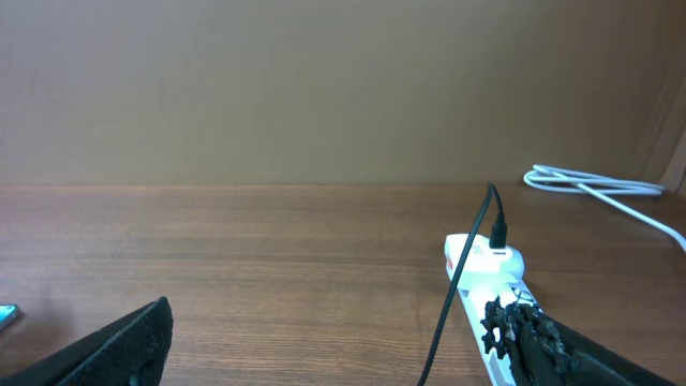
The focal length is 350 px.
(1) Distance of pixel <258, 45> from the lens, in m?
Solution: 0.542 m.
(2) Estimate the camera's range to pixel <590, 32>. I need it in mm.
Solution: 523 mm.
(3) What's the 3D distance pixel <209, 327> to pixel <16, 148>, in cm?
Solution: 58.5 cm.
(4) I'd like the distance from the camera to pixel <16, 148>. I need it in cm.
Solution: 62.5 cm.
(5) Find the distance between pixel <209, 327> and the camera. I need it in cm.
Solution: 33.3 cm.
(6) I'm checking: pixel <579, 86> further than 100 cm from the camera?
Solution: No.
